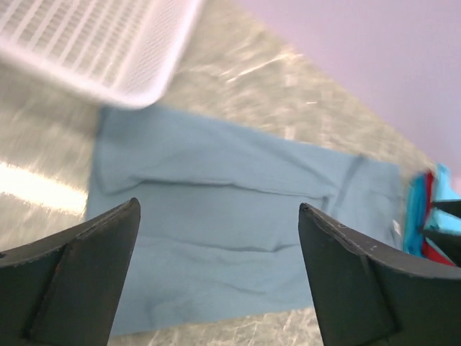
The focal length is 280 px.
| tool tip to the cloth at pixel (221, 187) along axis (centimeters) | 17.0 |
